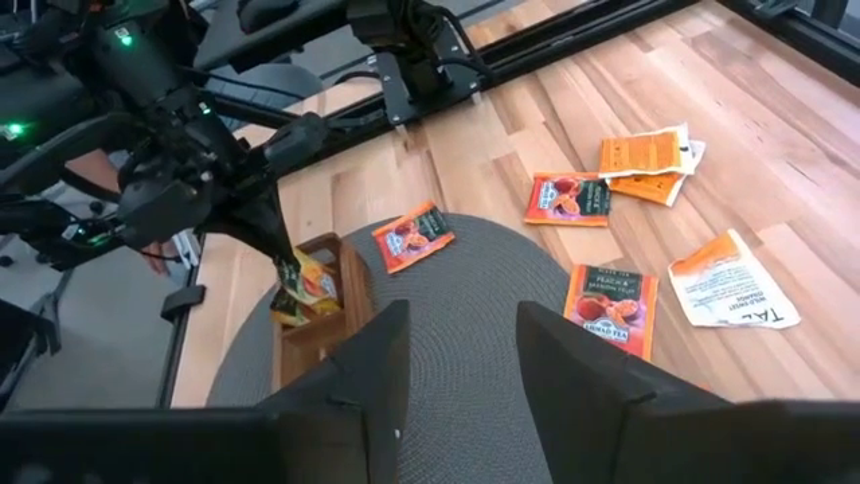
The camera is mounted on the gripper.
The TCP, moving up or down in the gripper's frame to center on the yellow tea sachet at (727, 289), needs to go 8.7cm down.
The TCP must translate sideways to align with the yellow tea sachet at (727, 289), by 21.3cm right.
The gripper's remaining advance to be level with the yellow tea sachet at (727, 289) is 19.1cm.
